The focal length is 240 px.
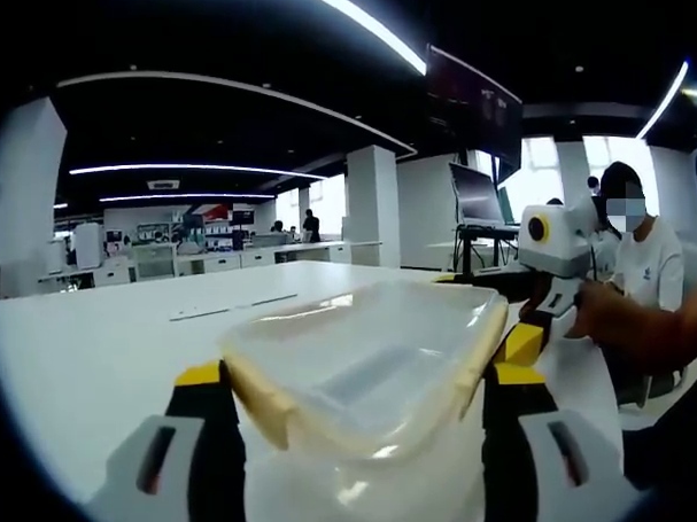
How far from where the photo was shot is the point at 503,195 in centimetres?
128.2

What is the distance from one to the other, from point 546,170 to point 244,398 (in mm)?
4988

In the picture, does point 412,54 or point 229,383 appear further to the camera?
point 412,54

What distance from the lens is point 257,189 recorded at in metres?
5.765

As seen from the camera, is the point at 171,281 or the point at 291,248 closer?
the point at 171,281

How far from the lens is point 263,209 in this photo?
232.14 inches

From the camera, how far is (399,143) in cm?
407.3

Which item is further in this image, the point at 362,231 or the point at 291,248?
the point at 362,231

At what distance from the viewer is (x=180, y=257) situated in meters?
2.010

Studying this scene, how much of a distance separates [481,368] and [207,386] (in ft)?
0.362

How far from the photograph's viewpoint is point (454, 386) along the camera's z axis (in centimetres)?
7.1

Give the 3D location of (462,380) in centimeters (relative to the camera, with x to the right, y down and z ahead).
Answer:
(4.0, 4.4, 7.3)

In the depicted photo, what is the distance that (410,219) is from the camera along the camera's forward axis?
16.767ft

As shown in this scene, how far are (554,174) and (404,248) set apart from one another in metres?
3.579

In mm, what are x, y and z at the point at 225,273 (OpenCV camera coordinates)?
(-502, 54, 900)

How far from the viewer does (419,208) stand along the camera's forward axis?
493.2cm

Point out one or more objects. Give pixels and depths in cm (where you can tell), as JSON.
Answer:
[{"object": "wide white table", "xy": [100, 348]}, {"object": "seated person", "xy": [644, 269]}, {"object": "clear plastic storage box", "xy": [376, 360]}, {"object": "monitor", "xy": [477, 193], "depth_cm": 82.2}]
